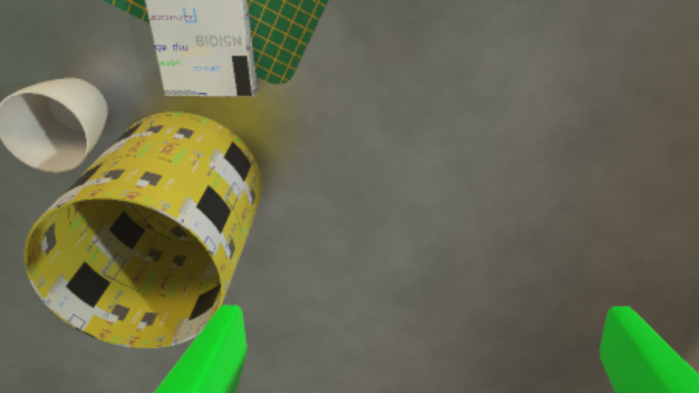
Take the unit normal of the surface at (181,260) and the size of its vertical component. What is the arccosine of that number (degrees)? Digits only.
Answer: 90
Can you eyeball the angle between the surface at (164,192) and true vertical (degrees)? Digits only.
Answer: 0
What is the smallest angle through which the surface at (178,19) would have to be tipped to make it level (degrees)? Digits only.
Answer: 0
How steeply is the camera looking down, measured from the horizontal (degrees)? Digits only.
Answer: 59
